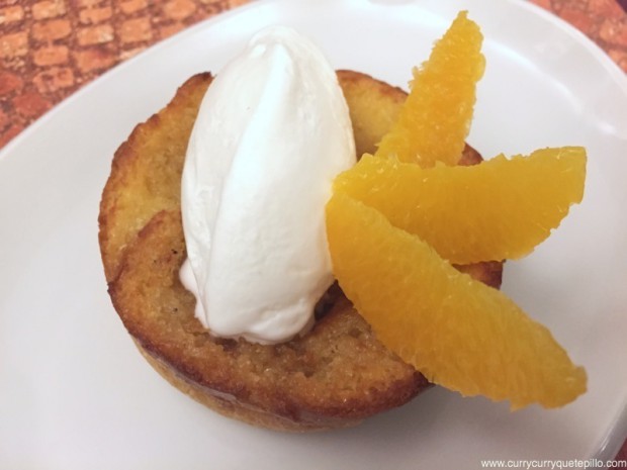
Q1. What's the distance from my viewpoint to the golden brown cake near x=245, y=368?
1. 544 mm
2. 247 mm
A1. 2

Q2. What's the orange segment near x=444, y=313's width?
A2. 22 mm

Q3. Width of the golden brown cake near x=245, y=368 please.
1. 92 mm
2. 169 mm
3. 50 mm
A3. 1

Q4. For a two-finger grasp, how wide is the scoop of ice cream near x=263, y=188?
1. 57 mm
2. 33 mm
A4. 2

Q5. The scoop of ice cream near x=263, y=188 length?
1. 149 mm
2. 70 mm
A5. 2

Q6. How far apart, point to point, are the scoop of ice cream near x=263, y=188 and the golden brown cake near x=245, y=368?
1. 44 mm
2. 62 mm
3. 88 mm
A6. 1

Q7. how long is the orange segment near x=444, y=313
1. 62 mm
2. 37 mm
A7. 1

